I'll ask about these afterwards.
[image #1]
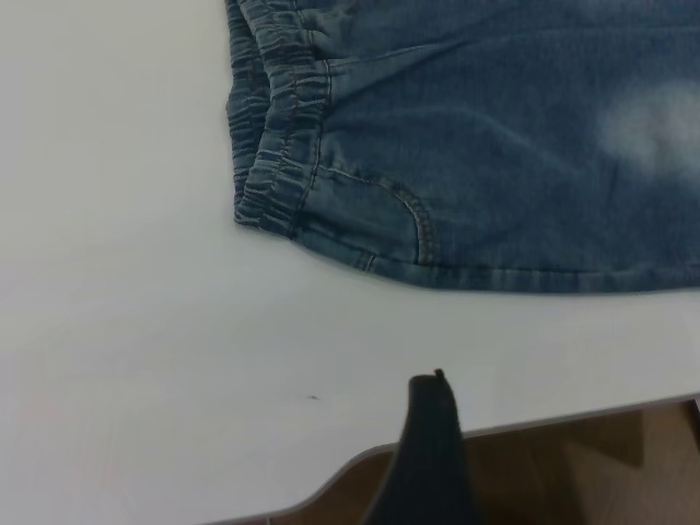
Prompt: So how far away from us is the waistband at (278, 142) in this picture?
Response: roughly 0.453 m

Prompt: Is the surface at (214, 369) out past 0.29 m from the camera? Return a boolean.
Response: true

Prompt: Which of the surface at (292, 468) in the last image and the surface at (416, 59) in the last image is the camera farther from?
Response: the surface at (416, 59) in the last image

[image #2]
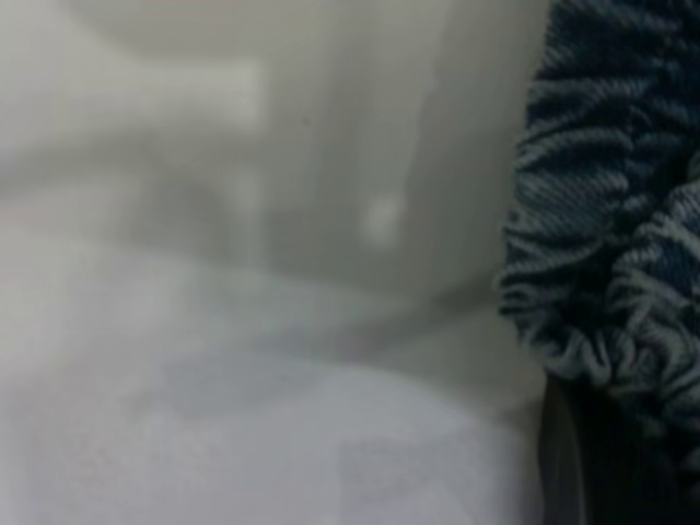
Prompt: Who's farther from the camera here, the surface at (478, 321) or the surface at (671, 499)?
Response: the surface at (478, 321)

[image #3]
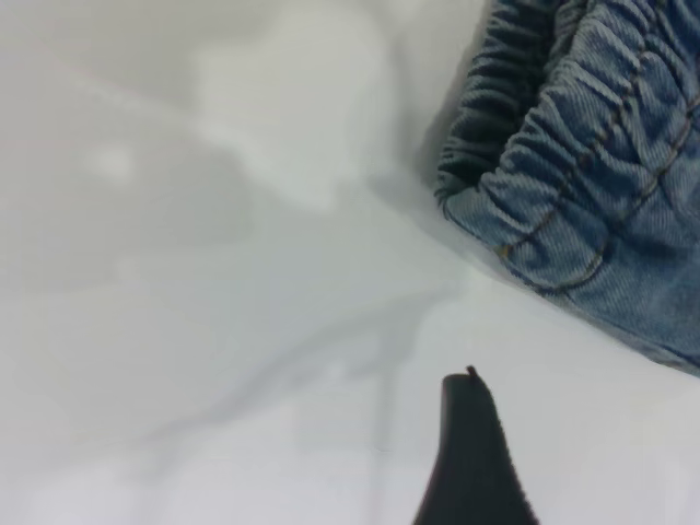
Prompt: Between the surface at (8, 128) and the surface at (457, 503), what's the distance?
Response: roughly 0.124 m

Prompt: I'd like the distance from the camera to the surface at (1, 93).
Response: roughly 0.146 m

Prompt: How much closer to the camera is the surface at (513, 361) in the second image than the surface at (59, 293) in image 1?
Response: 0.329 m

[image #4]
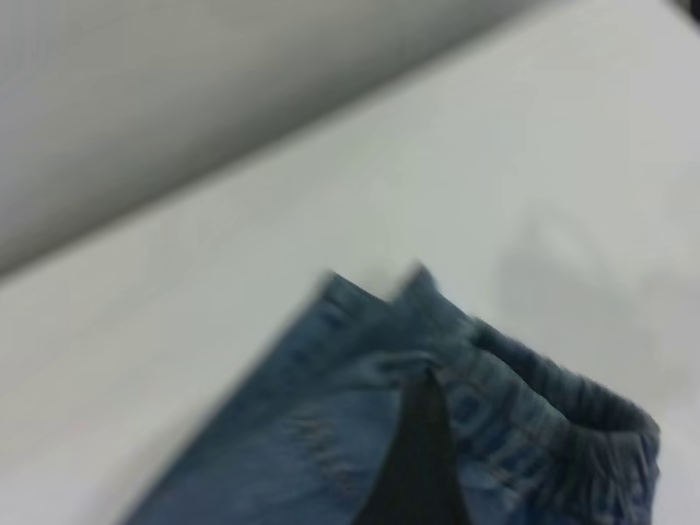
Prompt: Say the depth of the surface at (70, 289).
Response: roughly 0.387 m

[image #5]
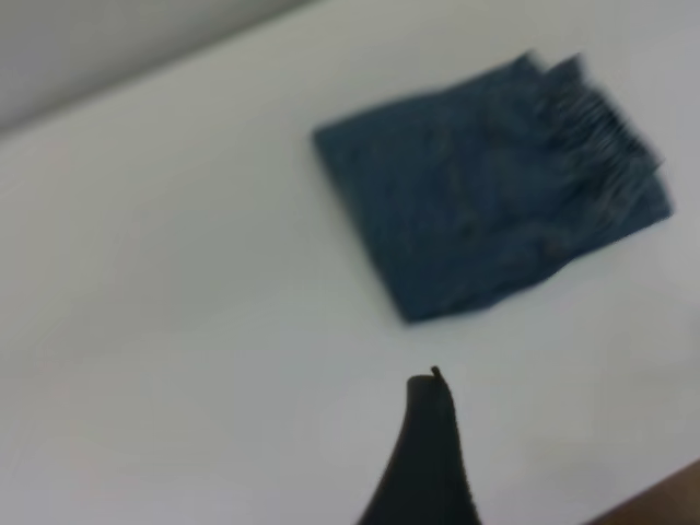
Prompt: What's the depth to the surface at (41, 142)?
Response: roughly 0.630 m

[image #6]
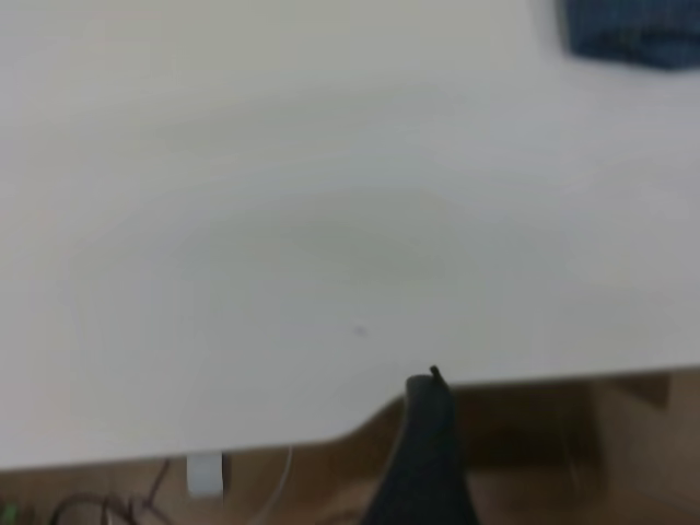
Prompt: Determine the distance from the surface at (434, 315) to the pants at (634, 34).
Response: roughly 0.240 m

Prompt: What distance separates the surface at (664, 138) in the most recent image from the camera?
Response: roughly 0.451 m

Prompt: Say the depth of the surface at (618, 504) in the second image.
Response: roughly 0.086 m

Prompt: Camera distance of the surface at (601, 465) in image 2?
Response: roughly 0.095 m

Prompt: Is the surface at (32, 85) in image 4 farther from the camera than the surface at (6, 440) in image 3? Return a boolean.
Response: true

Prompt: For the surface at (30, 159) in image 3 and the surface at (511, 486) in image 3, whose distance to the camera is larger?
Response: the surface at (30, 159) in image 3

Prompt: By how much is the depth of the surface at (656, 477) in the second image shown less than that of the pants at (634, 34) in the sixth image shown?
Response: 0.363 m

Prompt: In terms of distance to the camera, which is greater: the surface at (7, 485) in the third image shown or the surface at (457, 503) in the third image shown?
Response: the surface at (7, 485) in the third image shown

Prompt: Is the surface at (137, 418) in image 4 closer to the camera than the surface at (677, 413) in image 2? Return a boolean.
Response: false

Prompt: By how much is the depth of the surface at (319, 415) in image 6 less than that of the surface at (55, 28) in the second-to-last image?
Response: 0.185 m

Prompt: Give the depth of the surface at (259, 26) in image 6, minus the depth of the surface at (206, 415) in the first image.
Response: 0.082 m

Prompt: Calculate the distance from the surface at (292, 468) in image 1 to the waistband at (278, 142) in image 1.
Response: roughly 0.212 m

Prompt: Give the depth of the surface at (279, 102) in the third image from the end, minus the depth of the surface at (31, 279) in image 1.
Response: 0.102 m

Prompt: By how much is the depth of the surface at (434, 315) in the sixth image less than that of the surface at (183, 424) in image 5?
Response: 0.132 m

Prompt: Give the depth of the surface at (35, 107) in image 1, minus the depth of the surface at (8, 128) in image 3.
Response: 0.335 m

